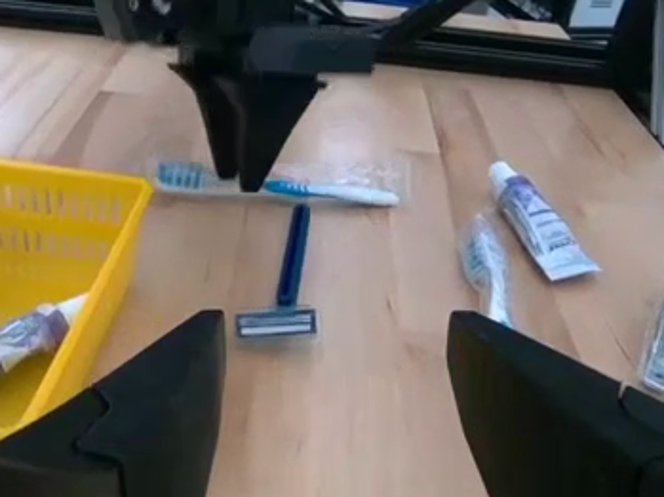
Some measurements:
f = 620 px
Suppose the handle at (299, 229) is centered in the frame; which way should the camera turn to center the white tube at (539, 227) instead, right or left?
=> right
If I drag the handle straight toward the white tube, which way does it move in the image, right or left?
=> right
